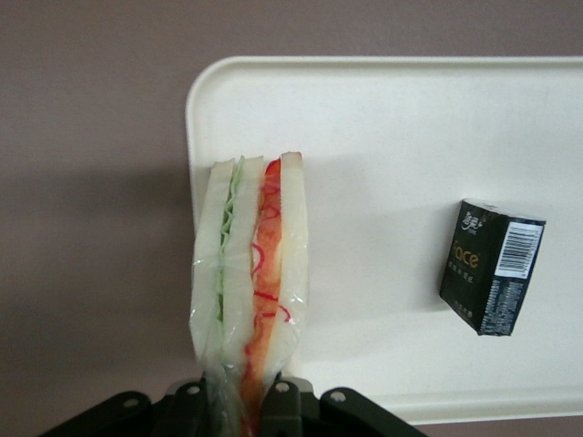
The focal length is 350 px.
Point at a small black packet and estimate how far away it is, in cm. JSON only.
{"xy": [496, 240], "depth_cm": 20.2}
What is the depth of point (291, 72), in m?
0.22
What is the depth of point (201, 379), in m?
0.12
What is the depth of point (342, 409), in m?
0.10
